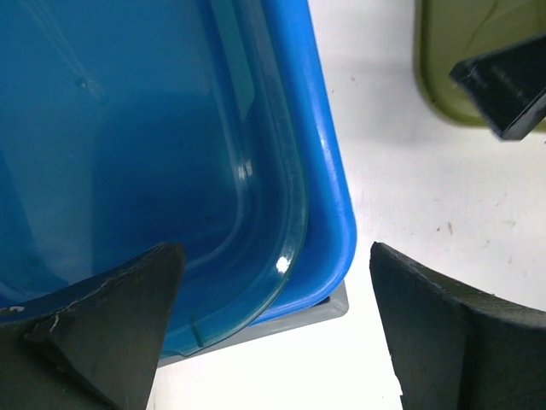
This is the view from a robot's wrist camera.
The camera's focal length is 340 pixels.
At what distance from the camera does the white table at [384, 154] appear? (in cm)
39.1 cm.

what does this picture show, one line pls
A close wrist-camera view of a blue plastic bin on a white surface, with dark gripper fingers at the bottom and part of an olive container at the top right.

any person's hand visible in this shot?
No, no hand in view.

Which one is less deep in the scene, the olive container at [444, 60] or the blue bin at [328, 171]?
The blue bin.

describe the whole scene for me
A glossy blue bin with a rounded corner fills most of the left side, sitting on a white surface with small dark specks. Two dark gripper fingers come in from the bottom edge. At the top right there's part of an olive-green container with a black angular object overlapping it.

